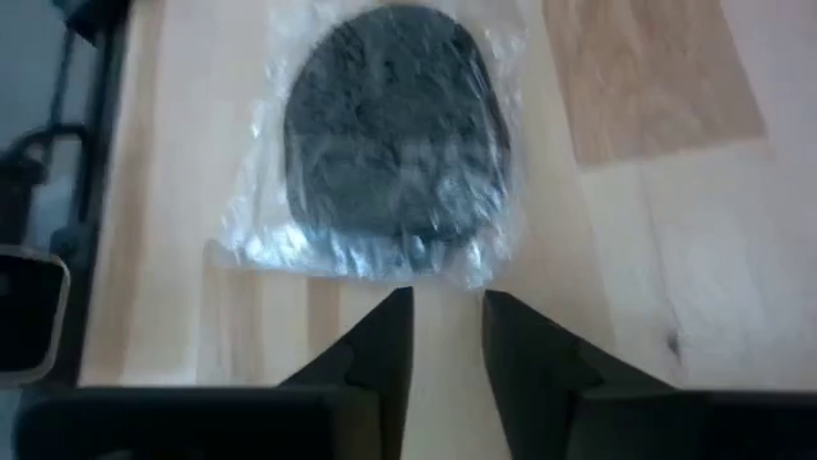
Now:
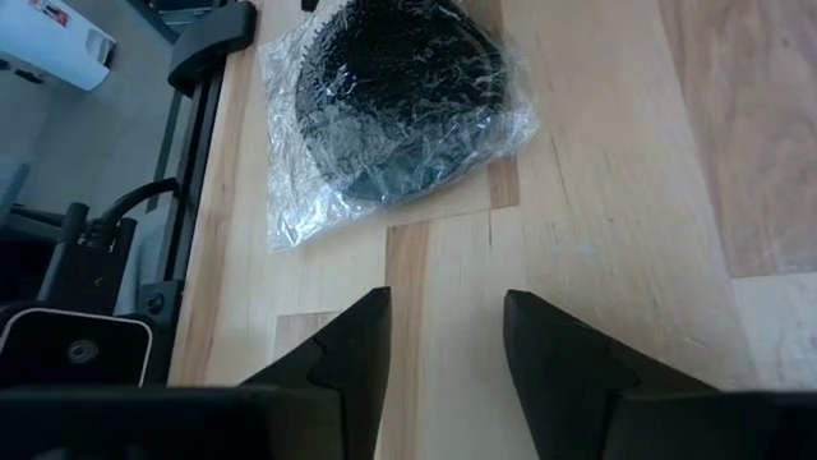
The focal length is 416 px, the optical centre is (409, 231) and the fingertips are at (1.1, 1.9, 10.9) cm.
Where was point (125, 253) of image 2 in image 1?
[27, 195]
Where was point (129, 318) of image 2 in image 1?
[44, 257]
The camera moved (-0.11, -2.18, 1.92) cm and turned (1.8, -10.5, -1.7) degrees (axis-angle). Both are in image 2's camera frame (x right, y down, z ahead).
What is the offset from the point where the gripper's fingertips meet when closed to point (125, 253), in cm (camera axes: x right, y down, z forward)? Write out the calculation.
Match in image 1: (27, 195)
Lens distortion: small
With the camera's turn undone = (27, 195) rotated by (-1.8, 10.5, 1.7) degrees = (150, 203)
Disparity in y = 203 - 253 = -50 px
Pixels from centre = 203 - 231 = -28 px
Depth = (focal length * move down - pixels from centre * move ahead) / disparity = (416 * (-2.18) - (-28) * 1.92) / (-50) = (-906.88 - (-53.76)) / (-50) = -853.12 / (-50) = 17.1 cm
Right of the camera = (x - centre x) * depth / focal length = (125 - 409) * 17.1 / 416 = -11.7 cm
Down from the camera = (y - centre y) * depth / focal length = (253 - 231) * 17.1 / 416 = 0.9 cm
Offset = (right, down, depth) - fingertips = (-11.7, 0.9, 17.1) - (1.1, 1.9, 10.9) = (-12.8, -1.0, 6.2) cm
If I closed now, would that point be between the fingertips? no
